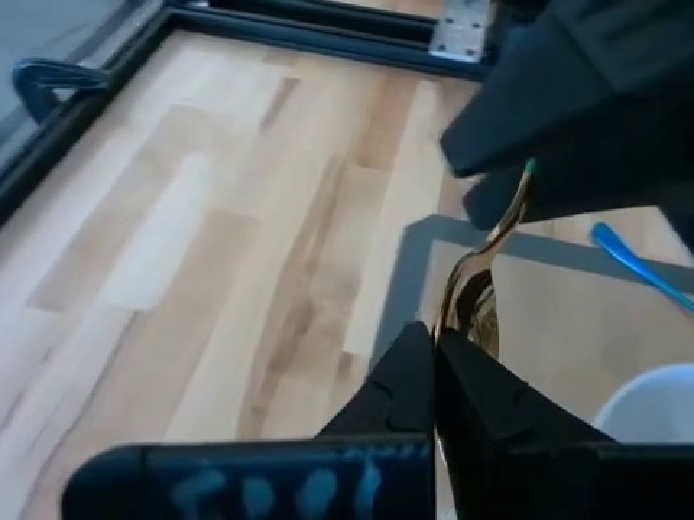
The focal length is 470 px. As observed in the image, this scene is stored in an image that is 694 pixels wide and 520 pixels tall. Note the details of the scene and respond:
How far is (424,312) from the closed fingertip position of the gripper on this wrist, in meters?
0.25

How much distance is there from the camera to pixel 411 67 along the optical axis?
52.6cm

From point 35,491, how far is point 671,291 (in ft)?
1.51

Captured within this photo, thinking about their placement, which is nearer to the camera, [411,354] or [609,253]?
[411,354]

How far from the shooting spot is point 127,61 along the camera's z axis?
529mm

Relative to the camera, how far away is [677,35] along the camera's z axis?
0.08 m

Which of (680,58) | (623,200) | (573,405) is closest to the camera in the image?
(680,58)

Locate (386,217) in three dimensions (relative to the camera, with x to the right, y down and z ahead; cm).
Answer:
(3.5, -3.7, 40.8)

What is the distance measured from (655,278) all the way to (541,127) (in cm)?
33.2

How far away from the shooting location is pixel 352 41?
532 mm

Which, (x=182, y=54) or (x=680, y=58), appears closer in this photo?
(x=680, y=58)

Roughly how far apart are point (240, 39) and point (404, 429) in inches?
24.04

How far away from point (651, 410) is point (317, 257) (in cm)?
25.6

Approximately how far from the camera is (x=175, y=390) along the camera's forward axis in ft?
1.09

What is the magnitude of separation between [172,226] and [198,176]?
59 millimetres

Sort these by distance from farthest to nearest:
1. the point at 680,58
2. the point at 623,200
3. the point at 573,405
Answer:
the point at 573,405, the point at 623,200, the point at 680,58

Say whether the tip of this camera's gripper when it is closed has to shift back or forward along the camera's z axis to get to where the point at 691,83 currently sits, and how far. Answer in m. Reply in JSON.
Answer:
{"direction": "back", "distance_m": 0.029}

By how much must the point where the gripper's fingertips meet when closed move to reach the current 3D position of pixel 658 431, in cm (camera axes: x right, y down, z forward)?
(14.9, 7.4, 13.0)

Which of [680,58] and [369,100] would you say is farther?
[369,100]

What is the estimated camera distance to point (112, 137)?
1.591 feet

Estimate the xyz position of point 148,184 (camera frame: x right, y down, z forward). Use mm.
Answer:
(-179, -69, 446)

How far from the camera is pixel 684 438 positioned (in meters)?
0.24

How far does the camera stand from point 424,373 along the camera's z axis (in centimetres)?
7.8

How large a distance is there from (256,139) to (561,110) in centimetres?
41.2

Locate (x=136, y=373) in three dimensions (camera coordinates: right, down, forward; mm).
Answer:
(-145, 79, 340)

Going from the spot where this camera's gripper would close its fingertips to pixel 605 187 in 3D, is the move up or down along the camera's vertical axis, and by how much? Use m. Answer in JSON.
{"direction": "up", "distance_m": 0.039}

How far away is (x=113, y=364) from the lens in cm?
34.5
